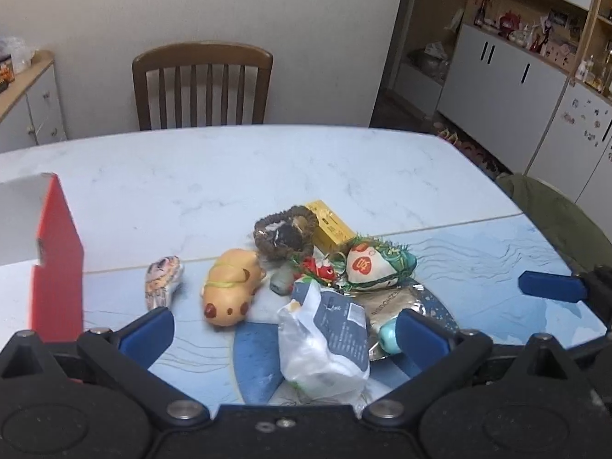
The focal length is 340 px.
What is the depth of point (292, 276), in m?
0.342
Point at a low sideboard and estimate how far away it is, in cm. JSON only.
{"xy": [14, 102], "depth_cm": 58.3}
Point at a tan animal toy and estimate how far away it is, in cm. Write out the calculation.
Pixel: (233, 292)
Edge pixels: (211, 325), (249, 250)
Apparent size = √((249 − 211)² + (325 − 250)²) = 84 px
True size ≈ 7.6 cm
Distance = focal length × true size ÷ apparent size = 340 × 7.6 ÷ 84 = 30.8 cm
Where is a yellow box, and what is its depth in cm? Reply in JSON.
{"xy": [331, 226], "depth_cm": 38.3}
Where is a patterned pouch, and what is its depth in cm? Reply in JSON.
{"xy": [162, 282], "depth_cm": 29.6}
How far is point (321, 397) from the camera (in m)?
0.228
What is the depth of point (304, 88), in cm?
125.7
